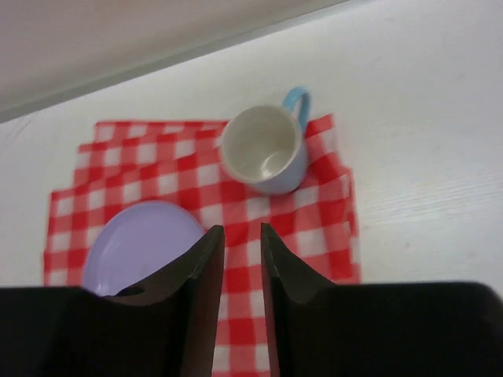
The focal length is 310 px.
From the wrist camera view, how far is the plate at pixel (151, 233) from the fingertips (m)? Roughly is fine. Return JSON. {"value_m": 0.31}
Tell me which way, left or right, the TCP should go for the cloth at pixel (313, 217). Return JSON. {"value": "right"}
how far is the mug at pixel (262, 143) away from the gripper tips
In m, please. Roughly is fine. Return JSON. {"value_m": 0.22}
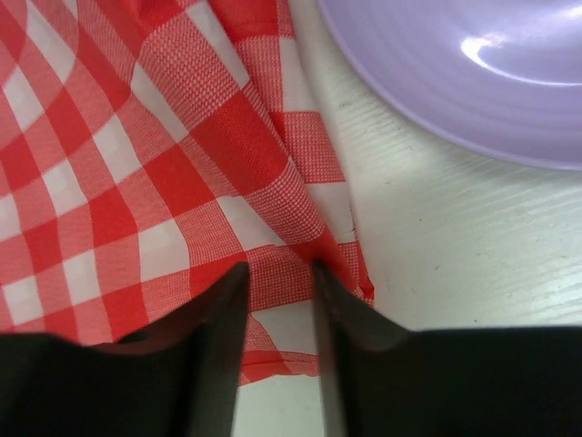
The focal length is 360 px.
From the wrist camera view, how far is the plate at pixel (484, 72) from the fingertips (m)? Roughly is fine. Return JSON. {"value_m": 0.11}
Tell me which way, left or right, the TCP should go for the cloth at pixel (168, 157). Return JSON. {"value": "left"}
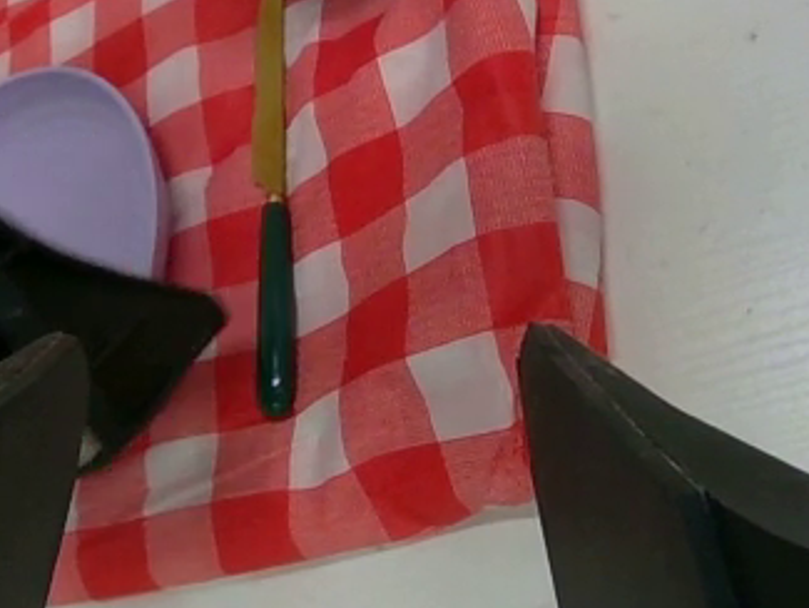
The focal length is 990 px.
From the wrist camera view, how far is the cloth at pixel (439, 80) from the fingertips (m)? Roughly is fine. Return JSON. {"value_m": 0.19}
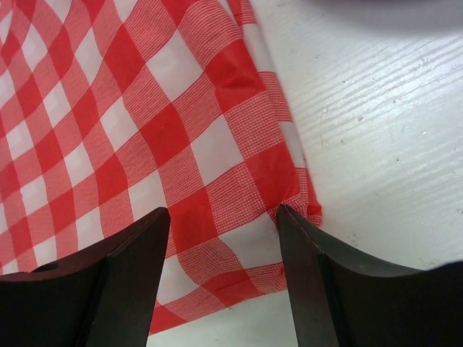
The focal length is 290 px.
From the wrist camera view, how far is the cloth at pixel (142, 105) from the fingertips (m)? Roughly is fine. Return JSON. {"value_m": 0.09}
